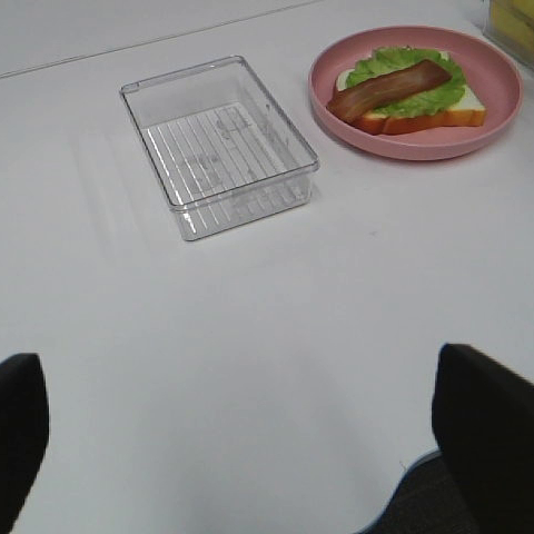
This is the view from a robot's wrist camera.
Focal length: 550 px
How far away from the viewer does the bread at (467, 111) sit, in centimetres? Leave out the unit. 53.7
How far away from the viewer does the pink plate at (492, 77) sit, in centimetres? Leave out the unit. 57.8
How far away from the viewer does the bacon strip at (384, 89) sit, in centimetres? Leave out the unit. 54.8
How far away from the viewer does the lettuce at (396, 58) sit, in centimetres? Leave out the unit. 58.8
